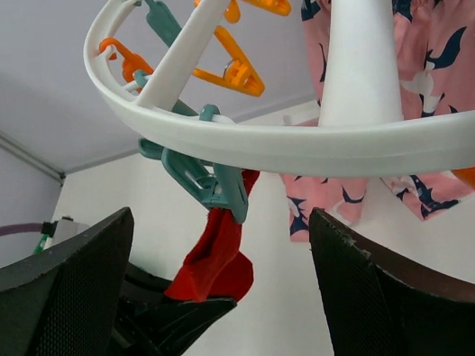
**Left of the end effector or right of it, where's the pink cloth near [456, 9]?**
Looks like right.

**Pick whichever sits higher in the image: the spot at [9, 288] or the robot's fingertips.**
The robot's fingertips are higher in the image.

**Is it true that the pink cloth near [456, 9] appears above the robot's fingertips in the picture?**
Yes.

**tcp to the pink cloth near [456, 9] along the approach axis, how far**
9.2 inches.

